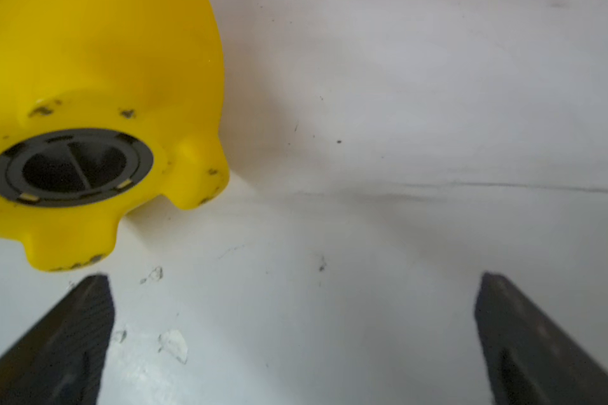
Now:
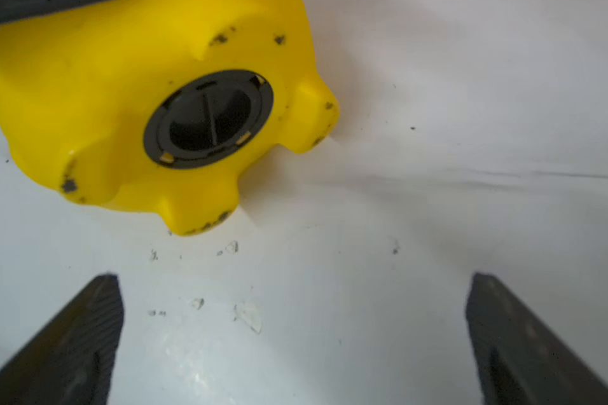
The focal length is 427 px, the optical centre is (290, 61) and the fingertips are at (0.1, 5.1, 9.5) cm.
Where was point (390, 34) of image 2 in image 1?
[312, 48]
